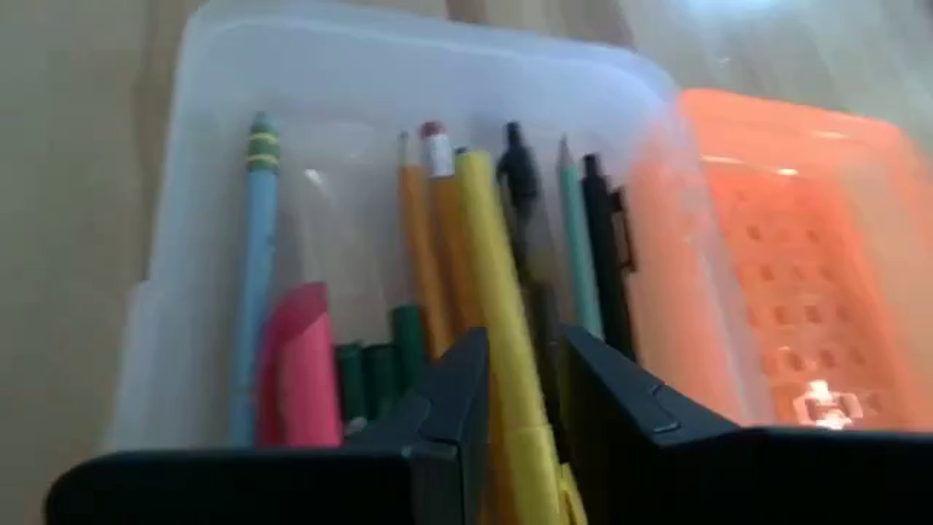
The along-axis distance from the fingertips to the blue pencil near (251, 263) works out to 0.012 m.
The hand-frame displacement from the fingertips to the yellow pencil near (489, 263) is 0.007 m to the left, 0.016 m up and 0.011 m forward.
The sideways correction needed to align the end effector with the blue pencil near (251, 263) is 0.065 m to the left.
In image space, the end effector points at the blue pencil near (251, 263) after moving up.
